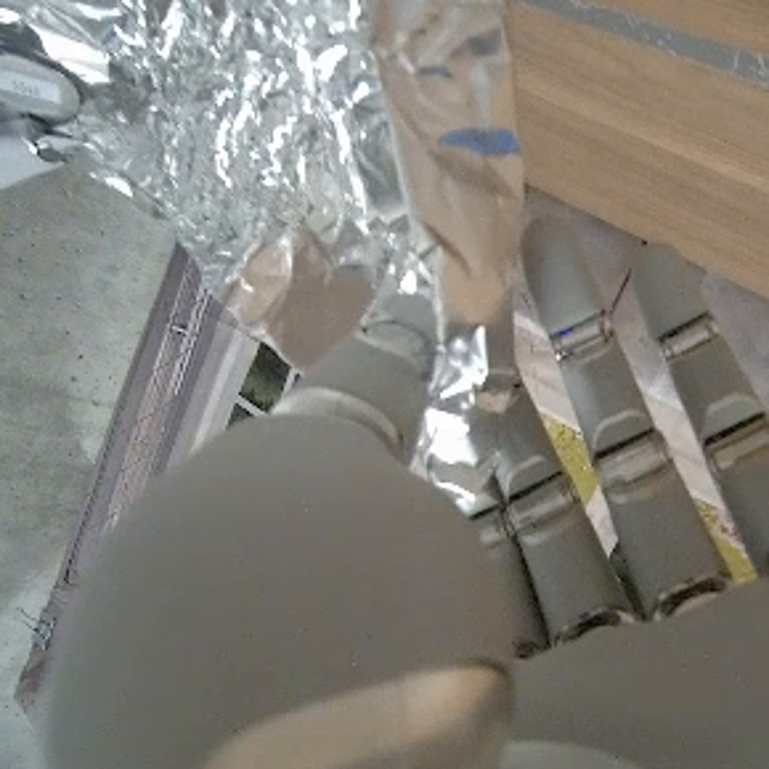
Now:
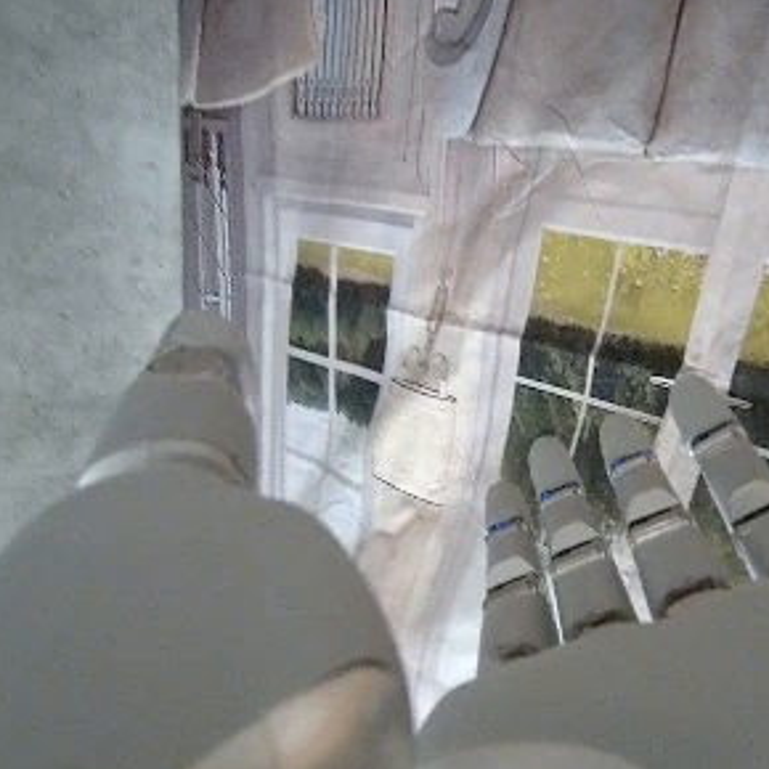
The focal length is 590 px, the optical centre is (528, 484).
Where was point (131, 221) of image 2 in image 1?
[121, 234]
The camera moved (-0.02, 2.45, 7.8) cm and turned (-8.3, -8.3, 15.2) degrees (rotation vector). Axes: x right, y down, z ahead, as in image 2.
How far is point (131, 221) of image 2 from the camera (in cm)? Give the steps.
Match in image 1: (121, 234)
Lens distortion: small, but non-square pixels can throw off triangulation
Depth by eye ~ 81.0 cm
